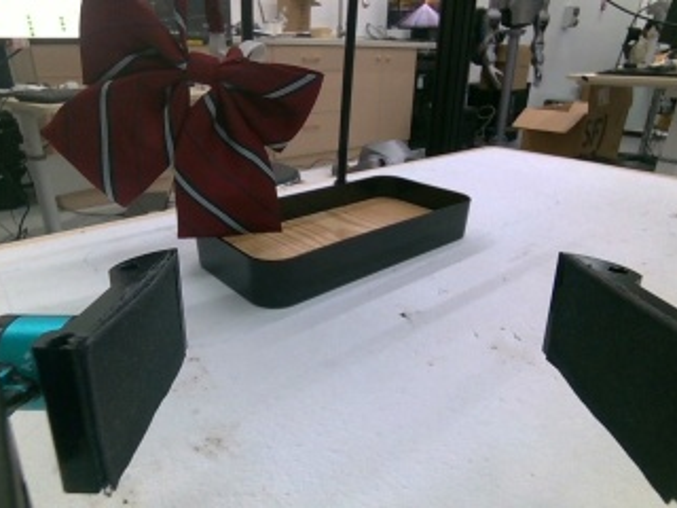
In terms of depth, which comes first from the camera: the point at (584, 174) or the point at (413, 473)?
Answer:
The point at (413, 473)
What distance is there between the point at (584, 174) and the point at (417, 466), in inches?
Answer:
About 20.3 in
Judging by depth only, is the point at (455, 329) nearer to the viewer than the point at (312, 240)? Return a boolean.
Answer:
True
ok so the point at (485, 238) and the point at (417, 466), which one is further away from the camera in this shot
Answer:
The point at (485, 238)
